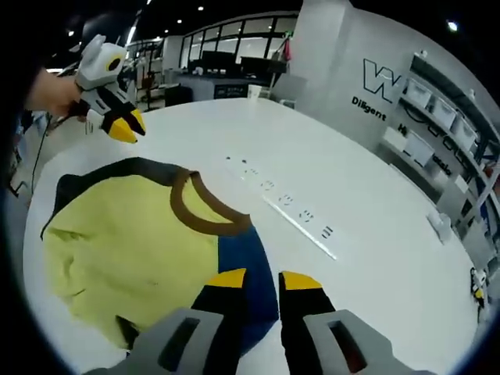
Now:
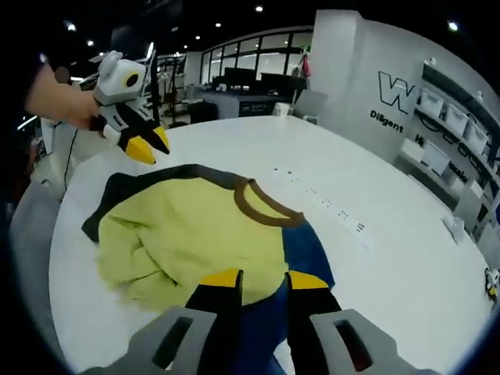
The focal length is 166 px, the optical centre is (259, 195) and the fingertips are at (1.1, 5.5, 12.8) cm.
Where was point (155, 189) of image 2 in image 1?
[93, 191]
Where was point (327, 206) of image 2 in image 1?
[286, 204]
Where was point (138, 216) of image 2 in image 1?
[75, 225]
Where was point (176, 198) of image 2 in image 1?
[112, 200]
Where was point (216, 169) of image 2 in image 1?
[158, 161]
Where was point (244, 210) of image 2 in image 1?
[179, 213]
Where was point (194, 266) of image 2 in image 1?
[121, 287]
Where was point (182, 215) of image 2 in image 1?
[115, 221]
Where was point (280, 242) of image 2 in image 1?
[215, 256]
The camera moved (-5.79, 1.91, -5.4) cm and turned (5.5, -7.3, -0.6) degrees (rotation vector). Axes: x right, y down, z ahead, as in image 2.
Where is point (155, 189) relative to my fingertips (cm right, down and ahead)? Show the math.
Match in image 1: (93, 191)
Lens distortion: too large to triangulate
Depth ≈ 25.2 cm
Right of the camera ≈ -18.4 cm
Down from the camera ≈ -1.1 cm
From the fingertips = (right, down, depth) - fingertips = (-18.4, -1.1, 25.2) - (1.1, 5.5, 12.8) = (-19.5, -6.6, 12.4) cm
Is that point where the fingertips would close? no
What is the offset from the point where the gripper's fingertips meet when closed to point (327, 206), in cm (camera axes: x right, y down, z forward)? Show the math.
Match in image 1: (286, 204)
Lens distortion: too large to triangulate
Depth ≈ 30.7 cm
Right of the camera ≈ 13.5 cm
Down from the camera ≈ 2.2 cm
From the fingertips = (right, down, depth) - fingertips = (13.5, 2.2, 30.7) - (1.1, 5.5, 12.8) = (12.4, -3.3, 17.9) cm
Is that point where the fingertips would close? no
